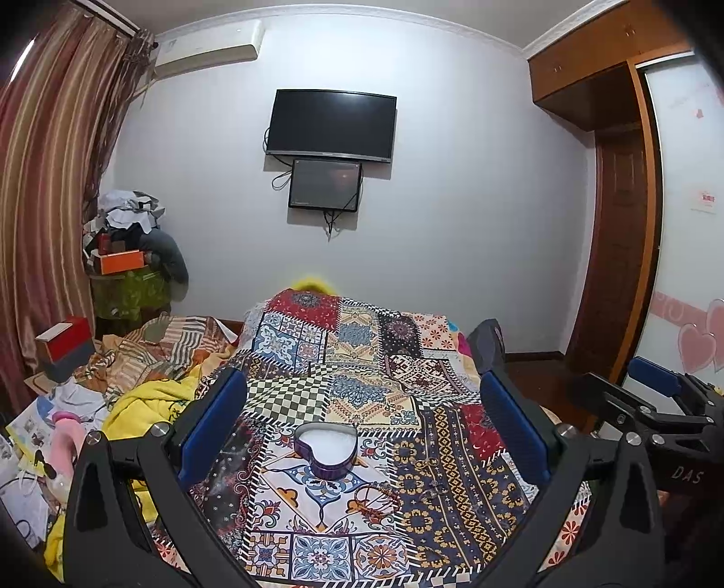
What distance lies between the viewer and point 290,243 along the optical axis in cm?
161.7

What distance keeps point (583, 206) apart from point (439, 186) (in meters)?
1.331

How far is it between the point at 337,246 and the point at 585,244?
6.570 ft

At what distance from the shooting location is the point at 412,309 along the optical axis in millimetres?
1780

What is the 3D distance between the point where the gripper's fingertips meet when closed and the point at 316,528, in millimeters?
276

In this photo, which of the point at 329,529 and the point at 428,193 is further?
the point at 428,193

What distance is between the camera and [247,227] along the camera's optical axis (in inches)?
61.68

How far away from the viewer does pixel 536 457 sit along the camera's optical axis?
6.2 cm

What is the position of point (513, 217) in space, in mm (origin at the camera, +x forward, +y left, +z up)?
(1656, -1028, 505)

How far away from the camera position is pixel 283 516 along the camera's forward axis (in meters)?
0.249

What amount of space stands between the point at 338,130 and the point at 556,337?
7.510 ft

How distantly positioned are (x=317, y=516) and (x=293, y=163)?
158.7cm

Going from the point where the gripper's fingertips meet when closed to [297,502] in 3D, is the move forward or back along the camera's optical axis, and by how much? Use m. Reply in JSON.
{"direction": "forward", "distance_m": 0.141}

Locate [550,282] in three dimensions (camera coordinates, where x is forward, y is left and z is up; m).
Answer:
(1.800, -1.457, 0.071)

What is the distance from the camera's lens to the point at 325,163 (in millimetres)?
1436

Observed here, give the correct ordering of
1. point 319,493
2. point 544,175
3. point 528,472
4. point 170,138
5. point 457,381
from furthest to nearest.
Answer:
point 544,175 > point 170,138 > point 457,381 > point 319,493 > point 528,472

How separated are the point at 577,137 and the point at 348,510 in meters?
2.684

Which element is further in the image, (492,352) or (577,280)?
(577,280)

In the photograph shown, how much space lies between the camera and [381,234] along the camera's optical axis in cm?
163.8

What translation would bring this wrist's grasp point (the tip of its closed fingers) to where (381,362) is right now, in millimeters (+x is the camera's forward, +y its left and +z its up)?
(689, -57, -177)

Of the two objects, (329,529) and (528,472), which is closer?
(528,472)

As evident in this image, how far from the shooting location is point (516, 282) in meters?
1.777

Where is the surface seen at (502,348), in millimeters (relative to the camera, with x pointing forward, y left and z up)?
(1640, -914, -377)

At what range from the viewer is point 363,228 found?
5.322 ft

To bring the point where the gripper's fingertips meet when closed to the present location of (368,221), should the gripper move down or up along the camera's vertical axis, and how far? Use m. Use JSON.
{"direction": "up", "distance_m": 0.448}

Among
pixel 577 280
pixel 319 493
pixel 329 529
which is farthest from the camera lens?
pixel 577 280

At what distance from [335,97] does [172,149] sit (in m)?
1.143
